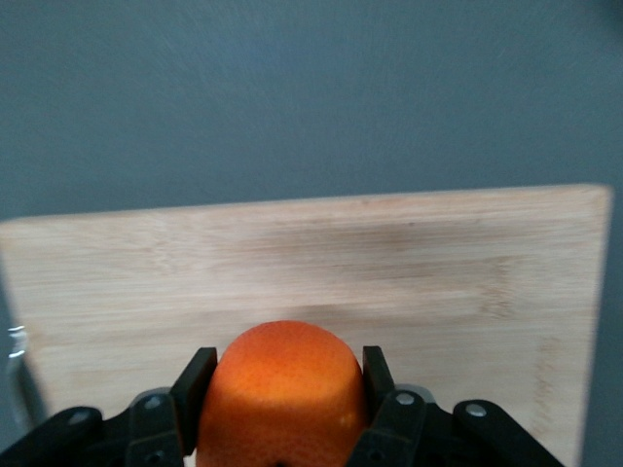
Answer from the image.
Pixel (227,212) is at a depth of 20 centimeters.
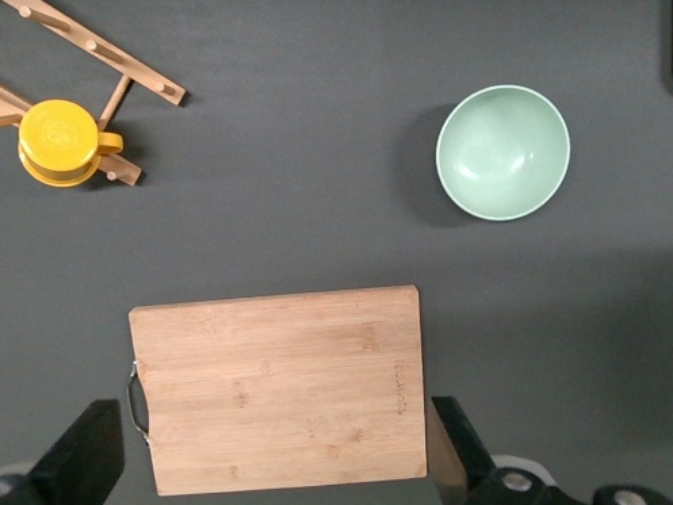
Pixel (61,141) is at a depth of 46 centimeters.
